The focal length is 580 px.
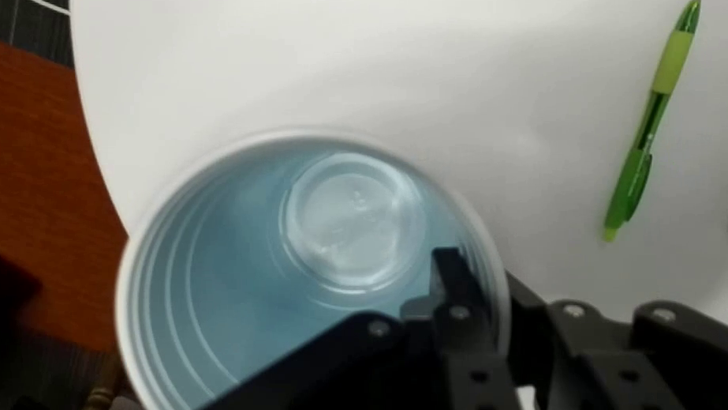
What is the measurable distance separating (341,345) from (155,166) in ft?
0.912

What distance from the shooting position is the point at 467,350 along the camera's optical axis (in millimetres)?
106

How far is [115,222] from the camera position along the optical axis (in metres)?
1.193

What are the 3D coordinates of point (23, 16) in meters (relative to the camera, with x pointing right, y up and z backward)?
(-0.613, 0.337, -1.049)

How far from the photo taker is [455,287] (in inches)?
5.53

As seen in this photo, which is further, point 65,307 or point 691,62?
point 65,307

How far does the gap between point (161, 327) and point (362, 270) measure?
0.300ft

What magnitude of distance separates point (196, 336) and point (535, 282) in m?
0.246

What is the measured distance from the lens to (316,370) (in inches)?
4.08

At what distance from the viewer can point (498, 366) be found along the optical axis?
0.099 meters

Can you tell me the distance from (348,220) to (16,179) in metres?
1.164

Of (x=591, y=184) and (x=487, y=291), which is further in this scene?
(x=591, y=184)

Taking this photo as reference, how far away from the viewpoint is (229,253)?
20.8cm

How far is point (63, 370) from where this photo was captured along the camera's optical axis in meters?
1.348

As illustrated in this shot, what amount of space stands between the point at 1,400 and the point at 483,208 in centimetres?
149.1

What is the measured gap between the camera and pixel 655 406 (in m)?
0.087

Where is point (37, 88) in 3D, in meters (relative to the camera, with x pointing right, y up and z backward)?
(-0.617, 0.220, -1.097)

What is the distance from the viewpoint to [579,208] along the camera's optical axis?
0.350m

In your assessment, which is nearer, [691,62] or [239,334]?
[239,334]

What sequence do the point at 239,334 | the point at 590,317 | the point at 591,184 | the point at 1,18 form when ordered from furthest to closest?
the point at 1,18 > the point at 591,184 > the point at 239,334 > the point at 590,317

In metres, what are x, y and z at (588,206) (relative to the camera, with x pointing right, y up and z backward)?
(0.135, -0.001, -0.350)

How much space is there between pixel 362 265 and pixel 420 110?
126mm

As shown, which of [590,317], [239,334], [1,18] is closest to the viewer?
[590,317]
